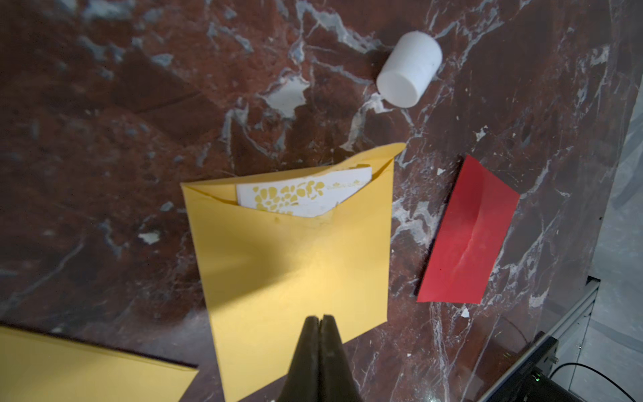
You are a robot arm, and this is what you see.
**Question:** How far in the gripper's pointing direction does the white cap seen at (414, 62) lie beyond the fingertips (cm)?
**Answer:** About 5.7 centimeters

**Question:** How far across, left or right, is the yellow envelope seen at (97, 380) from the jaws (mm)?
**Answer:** Left 87 millimeters

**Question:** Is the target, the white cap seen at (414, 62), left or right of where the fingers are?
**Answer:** Right

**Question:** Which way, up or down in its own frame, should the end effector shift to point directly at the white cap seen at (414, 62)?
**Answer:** Up

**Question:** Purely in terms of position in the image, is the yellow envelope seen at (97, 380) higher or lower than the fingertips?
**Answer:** Lower

